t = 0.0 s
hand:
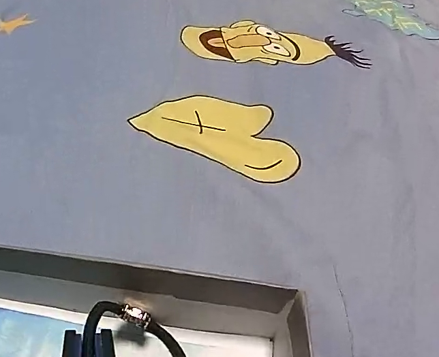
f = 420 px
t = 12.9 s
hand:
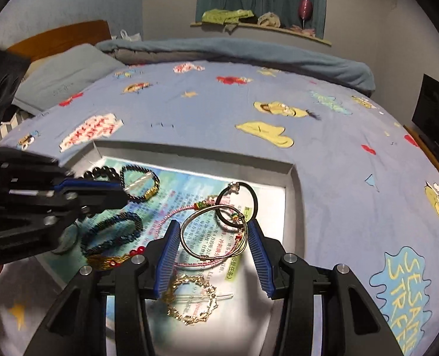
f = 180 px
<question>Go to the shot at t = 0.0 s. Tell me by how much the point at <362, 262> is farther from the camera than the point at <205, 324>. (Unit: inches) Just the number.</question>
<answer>1.6</answer>
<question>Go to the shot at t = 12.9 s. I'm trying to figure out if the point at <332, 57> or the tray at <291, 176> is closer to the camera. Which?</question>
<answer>tray at <291, 176></answer>
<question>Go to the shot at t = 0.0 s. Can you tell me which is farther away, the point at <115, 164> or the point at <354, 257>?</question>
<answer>point at <115, 164></answer>
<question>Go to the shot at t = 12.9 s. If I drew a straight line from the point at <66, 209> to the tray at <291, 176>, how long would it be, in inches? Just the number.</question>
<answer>7.7</answer>
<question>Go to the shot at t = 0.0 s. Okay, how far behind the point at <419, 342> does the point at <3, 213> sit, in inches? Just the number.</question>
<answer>1.1</answer>
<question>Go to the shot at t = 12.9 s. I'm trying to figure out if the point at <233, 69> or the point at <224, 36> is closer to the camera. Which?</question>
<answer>point at <233, 69></answer>
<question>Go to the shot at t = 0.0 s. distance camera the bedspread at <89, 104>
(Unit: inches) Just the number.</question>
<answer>10.3</answer>
